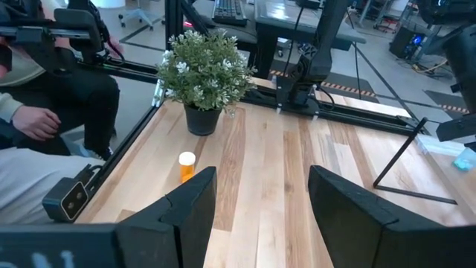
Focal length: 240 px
Query: Plotting raw top-origin pixel (x, y) centers on a standard y-up chart, which point sits nearer the chart's bottom, the potted plant at (x=202, y=74) or the orange bottle at (x=187, y=165)? Answer in JSON.
Result: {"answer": "the potted plant"}
Query: Rotating the picture 90 degrees counterclockwise, which would sit farther right, the potted plant at (x=202, y=74) or the orange bottle at (x=187, y=165)? Answer in JSON.
Result: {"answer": "the orange bottle"}
